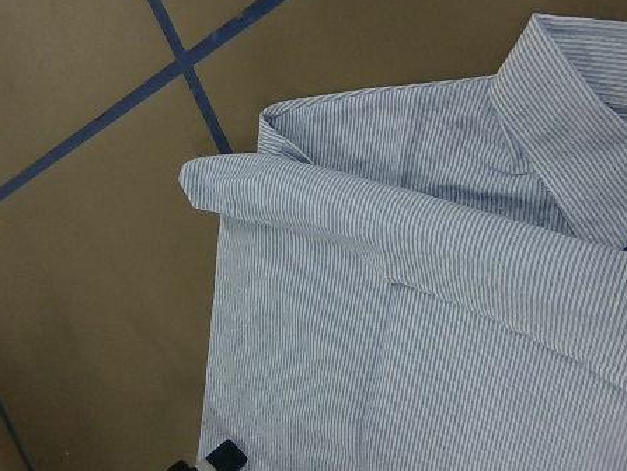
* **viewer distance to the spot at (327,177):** 38.3 centimetres
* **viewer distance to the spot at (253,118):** 41.1 centimetres
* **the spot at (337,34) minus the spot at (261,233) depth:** -6.3 centimetres
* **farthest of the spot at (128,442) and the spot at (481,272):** The spot at (128,442)
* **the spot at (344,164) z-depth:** 37.8 centimetres
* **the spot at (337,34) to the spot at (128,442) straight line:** 39.8 centimetres
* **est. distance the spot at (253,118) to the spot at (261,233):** 7.4 centimetres
